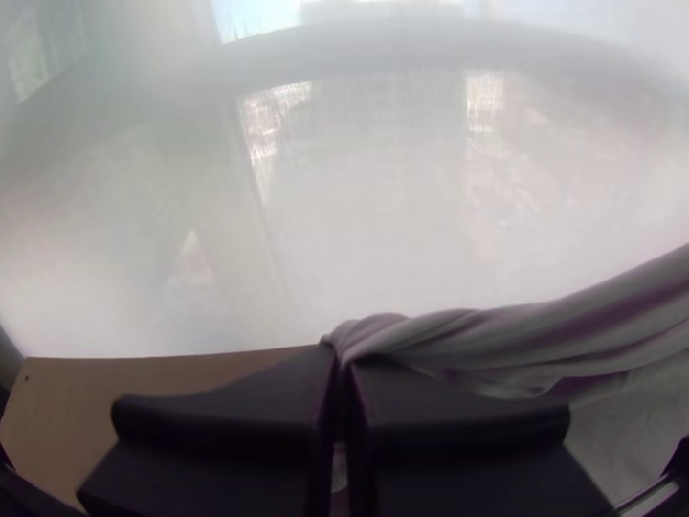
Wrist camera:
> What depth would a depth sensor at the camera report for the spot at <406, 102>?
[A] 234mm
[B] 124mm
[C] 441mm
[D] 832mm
[A] 234mm
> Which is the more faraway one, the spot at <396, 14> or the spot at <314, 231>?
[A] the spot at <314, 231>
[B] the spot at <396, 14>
[A] the spot at <314, 231>
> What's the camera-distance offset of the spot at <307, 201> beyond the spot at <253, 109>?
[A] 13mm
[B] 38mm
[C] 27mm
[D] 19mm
[B] 38mm
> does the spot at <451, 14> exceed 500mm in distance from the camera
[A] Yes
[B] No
[B] No
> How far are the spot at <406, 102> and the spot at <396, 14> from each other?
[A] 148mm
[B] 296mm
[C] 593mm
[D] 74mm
[D] 74mm
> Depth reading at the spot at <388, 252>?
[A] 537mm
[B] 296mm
[B] 296mm
